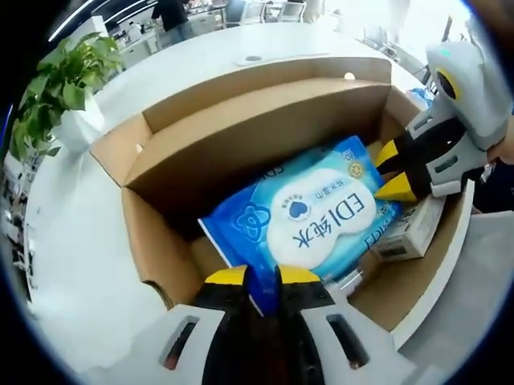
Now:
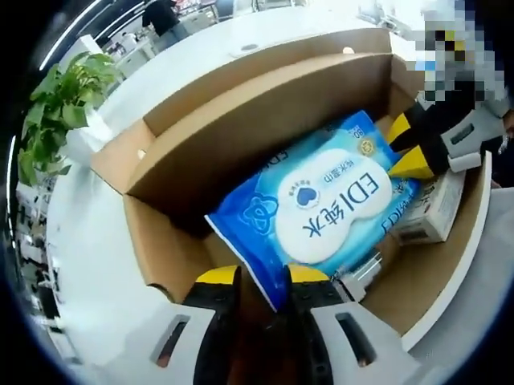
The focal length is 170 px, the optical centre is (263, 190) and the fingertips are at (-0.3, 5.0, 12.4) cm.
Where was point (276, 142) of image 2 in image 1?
[273, 156]
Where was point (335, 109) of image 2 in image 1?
[330, 131]
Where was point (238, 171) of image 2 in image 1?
[235, 179]
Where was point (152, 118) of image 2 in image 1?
[151, 114]
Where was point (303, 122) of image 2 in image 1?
[300, 140]
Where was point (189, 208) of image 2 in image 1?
[181, 209]
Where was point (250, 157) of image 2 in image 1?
[247, 167]
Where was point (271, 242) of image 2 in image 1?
[262, 250]
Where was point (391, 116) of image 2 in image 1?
[381, 142]
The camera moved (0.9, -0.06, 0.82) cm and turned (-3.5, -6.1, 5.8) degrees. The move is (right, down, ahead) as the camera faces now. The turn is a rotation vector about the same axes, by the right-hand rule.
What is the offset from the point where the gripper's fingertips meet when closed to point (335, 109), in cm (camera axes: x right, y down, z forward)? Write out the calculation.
In image 1: (330, 131)
Lens distortion: too large to triangulate
Estimated depth ≈ 13.6 cm
Right of the camera ≈ 6.8 cm
Down from the camera ≈ -7.6 cm
Offset = (right, down, depth) - fingertips = (6.8, -7.6, 13.6) - (-0.3, 5.0, 12.4) = (7.1, -12.6, 1.2) cm
Between the fingers? no
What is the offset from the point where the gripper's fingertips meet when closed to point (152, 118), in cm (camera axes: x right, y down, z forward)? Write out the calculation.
In image 1: (151, 114)
Lens distortion: too large to triangulate
Estimated depth ≈ 18.2 cm
Right of the camera ≈ -15.3 cm
Down from the camera ≈ -10.0 cm
Offset = (right, down, depth) - fingertips = (-15.3, -10.0, 18.2) - (-0.3, 5.0, 12.4) = (-15.0, -15.0, 5.8) cm
Between the fingers? no
